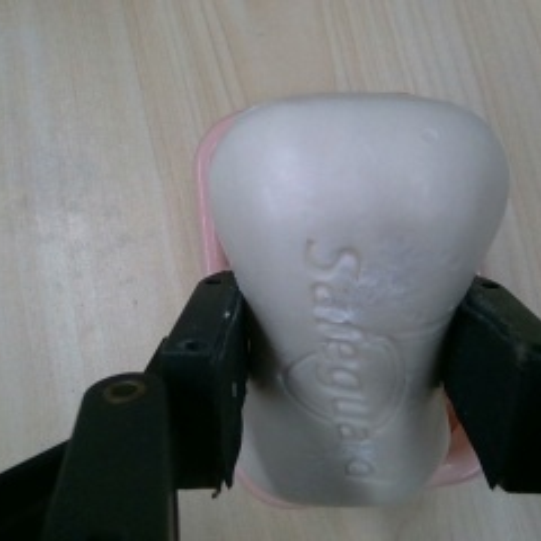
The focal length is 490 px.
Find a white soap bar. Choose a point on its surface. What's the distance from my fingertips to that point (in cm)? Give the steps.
Where the fingertips would meet: at (335, 307), depth: about 11.2 cm
White soap bar: at (359, 176), depth: about 7.5 cm
Ahead = object depth - fingertip depth = 7.5 - 11.2 = -3.7 cm
Right of the fingertips: about 0.1 cm
Down from the fingertips: about -2.3 cm
Total distance = sqrt(ahead^2 + right^2 + down^2) = sqrt((-3.7)^2 + 0.1^2 + (-2.3)^2) = 4.4 cm
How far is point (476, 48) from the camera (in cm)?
19.3
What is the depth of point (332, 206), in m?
0.075
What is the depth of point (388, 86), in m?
0.190
